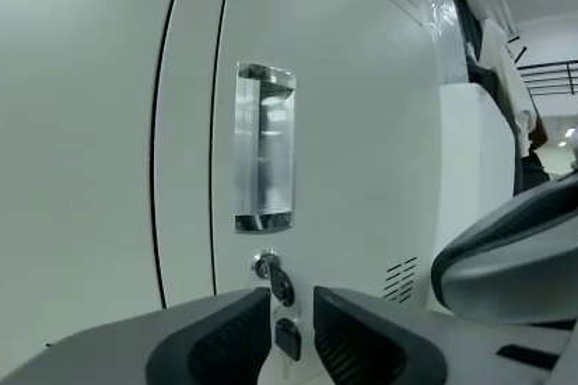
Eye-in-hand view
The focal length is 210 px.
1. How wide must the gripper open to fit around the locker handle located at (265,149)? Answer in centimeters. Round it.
It's about 4 cm across.
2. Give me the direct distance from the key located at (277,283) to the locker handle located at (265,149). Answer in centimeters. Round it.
That's roughly 9 cm.
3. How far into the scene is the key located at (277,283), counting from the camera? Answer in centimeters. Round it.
Its depth is about 13 cm.
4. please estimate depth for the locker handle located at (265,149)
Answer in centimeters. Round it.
Its depth is about 13 cm.
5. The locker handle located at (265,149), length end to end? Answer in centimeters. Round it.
11 cm or so.
